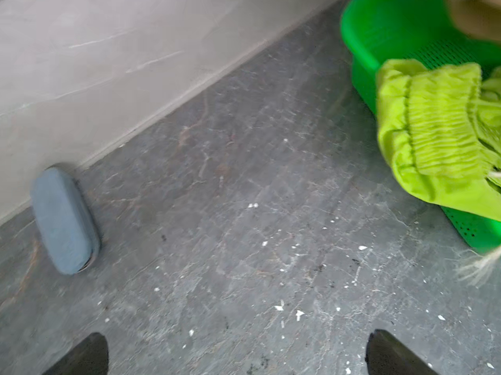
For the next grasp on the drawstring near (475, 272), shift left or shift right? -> Right, judging by the image.
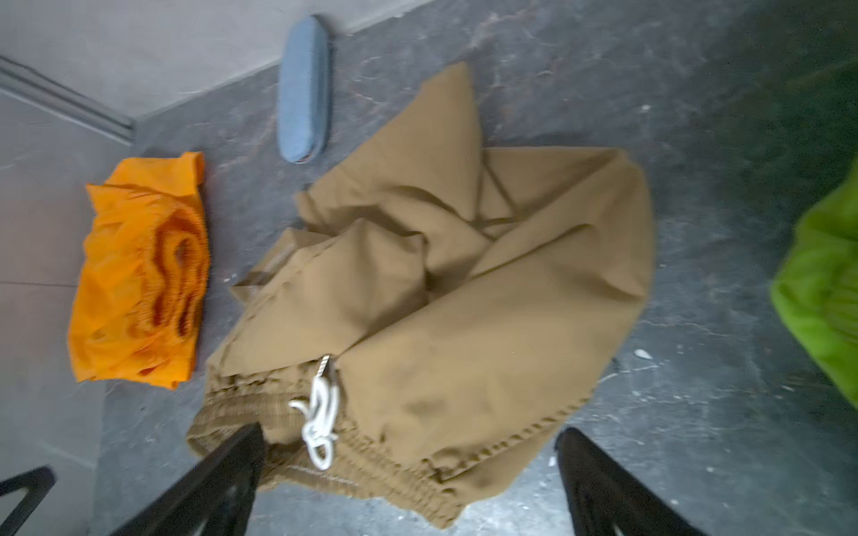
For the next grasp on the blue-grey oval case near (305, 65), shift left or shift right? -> Left, judging by the image.
